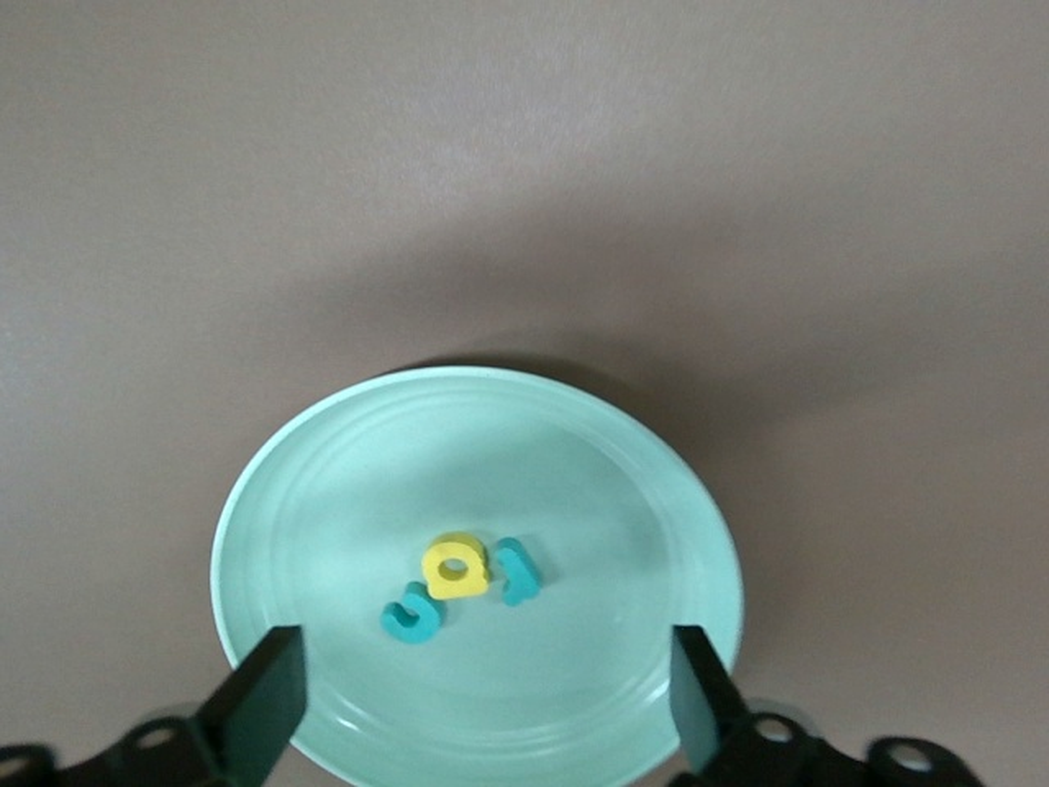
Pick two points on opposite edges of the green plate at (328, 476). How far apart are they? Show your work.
Physical span ~ 19.2 cm
Edges: (210, 577), (740, 577)
Span in the image = 740 - 210 = 530 px
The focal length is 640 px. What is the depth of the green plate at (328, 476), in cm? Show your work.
Depth = focal length * physical span / span in the image = 640 * 19.2 / 530 = 23.2 cm
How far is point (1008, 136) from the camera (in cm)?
20.1
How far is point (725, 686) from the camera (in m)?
0.121
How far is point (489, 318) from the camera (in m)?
0.224
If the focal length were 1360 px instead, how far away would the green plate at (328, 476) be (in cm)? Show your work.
Depth = focal length * physical span / span in the image = 1360 * 19.2 / 530 = 49.3 cm
